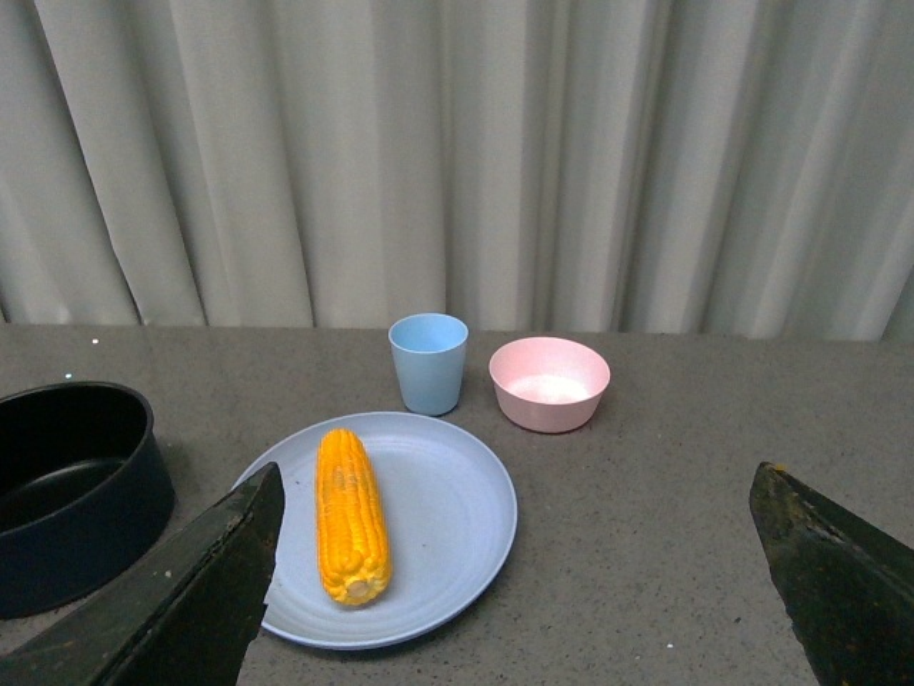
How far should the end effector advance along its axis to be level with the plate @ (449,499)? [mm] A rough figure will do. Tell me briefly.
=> 268 mm.
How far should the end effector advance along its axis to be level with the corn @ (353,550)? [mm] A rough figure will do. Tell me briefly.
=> 178 mm.
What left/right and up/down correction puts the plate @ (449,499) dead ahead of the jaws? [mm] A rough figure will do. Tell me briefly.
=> Approximately 16 mm to the left and 272 mm down.
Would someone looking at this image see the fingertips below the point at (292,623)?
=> No.
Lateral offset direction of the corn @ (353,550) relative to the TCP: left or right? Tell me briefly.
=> Easy: left.
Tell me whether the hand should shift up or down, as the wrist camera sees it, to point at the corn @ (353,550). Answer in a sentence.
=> Head down to aim at the corn @ (353,550).
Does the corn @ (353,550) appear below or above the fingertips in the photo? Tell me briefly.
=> In the photo, the corn @ (353,550) is below the fingertips.
